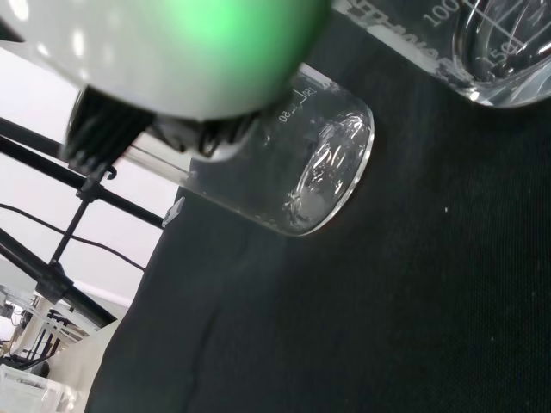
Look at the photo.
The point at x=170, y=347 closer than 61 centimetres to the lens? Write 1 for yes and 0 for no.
1
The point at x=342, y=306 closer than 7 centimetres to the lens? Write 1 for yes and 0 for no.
0
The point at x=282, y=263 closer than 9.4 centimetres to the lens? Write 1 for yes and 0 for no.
0
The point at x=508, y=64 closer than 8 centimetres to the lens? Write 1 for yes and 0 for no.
0
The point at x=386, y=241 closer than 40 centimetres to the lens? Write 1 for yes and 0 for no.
1
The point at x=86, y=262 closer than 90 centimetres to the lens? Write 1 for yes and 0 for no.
0
